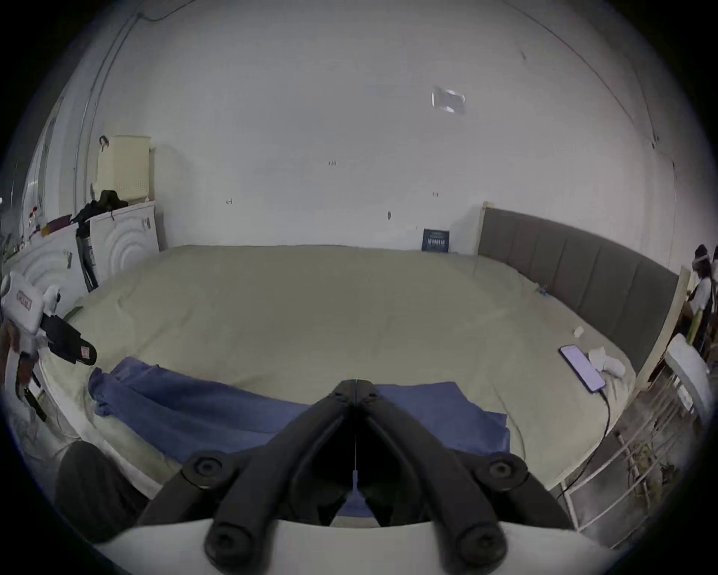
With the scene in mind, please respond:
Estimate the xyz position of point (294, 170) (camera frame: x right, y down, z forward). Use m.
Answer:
(-0.361, -0.660, 1.046)

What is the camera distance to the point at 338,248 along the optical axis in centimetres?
111.7

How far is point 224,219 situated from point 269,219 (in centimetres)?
31.9

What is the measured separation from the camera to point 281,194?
3.592 ft

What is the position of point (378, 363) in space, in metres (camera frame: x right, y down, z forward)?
(0.035, 0.134, 0.363)

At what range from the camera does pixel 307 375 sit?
1.063ft

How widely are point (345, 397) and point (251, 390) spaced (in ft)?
0.897

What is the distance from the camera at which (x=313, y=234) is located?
3.939ft

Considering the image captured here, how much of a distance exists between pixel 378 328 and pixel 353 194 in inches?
35.77

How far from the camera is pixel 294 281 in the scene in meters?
0.659

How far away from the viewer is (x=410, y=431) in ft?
0.203

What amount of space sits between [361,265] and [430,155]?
0.812m

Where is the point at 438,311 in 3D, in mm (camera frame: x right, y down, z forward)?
(208, 61, 534)

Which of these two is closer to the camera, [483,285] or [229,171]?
[483,285]

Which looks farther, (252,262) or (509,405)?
(252,262)

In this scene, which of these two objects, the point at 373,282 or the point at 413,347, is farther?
the point at 373,282

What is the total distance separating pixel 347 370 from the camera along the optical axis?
1.132 feet

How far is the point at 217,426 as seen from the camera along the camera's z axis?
0.202 meters

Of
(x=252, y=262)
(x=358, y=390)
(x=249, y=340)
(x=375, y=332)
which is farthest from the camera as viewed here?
(x=252, y=262)

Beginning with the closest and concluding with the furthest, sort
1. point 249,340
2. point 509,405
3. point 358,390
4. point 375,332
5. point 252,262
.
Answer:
point 358,390
point 509,405
point 249,340
point 375,332
point 252,262

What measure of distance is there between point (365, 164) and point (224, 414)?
1.220 m

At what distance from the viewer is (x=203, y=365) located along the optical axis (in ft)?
0.985

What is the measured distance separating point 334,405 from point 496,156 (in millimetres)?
1599
